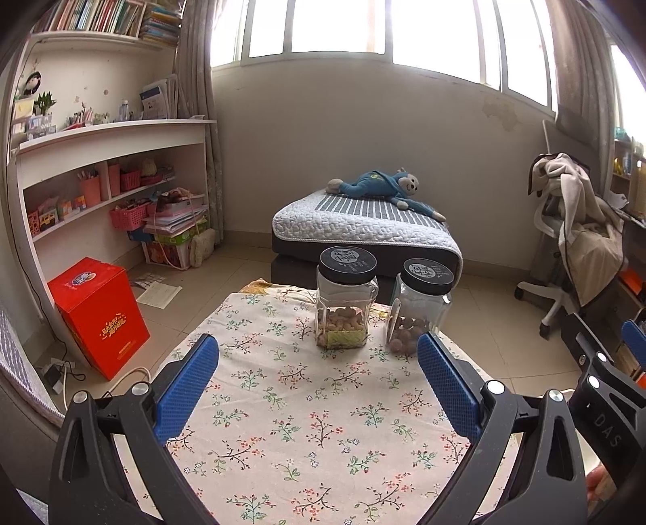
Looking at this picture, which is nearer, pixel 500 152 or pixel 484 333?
pixel 484 333

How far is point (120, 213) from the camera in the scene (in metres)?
0.93

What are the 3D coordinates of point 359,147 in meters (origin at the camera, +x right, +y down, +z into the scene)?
(0.199, -0.580, 1.097)

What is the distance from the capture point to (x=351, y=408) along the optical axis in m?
0.33

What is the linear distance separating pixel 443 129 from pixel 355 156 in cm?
47.3

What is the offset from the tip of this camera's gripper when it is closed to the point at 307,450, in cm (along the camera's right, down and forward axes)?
(-1.3, 20.9, 13.5)

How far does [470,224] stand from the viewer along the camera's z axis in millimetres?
1148

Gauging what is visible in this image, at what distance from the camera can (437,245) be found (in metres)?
0.62

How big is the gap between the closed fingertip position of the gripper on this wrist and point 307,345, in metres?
0.33

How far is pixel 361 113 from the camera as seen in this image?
1015 millimetres

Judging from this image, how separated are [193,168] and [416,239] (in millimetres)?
1175

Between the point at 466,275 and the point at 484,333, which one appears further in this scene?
the point at 466,275

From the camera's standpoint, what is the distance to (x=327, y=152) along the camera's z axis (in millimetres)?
1138

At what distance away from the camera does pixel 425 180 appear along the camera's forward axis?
110.3 centimetres

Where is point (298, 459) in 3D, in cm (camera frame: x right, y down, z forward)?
(-2.5, 25.0, 25.3)

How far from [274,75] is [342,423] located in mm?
1403

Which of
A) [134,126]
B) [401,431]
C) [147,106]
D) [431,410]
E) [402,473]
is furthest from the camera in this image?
[147,106]

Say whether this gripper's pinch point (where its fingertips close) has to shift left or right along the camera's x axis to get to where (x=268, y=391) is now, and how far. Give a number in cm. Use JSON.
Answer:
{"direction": "left", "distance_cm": 7.6}

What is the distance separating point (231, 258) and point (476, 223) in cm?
134.8

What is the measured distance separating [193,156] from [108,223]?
1.926ft

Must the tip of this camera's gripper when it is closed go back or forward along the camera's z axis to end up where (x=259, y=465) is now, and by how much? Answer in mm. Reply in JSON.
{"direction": "forward", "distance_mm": 108}

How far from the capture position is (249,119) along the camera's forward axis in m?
1.11

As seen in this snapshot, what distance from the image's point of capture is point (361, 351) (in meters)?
0.43

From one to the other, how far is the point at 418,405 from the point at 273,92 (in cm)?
136.9

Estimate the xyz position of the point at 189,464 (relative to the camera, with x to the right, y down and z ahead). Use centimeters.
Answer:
(-17.0, 26.1, 21.9)

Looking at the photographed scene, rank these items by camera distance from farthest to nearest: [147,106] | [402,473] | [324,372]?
[147,106]
[324,372]
[402,473]

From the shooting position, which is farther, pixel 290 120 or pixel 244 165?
pixel 244 165
